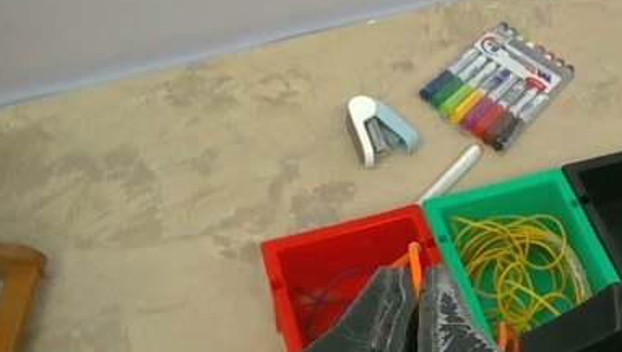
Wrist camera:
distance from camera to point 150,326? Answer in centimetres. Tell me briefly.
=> Seen from the camera, point 150,326 lies at a depth of 55.7 centimetres.
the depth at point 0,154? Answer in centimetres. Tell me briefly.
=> The range from the camera to point 0,154 is 64.1 centimetres.
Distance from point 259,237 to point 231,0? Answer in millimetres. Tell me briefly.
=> A string stretched from point 231,0 to point 259,237 would measure 225 millimetres.
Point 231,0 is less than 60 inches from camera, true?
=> Yes
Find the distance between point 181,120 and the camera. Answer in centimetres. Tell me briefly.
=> From the lens, point 181,120 is about 66.0 centimetres away.
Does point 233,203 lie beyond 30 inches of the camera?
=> No
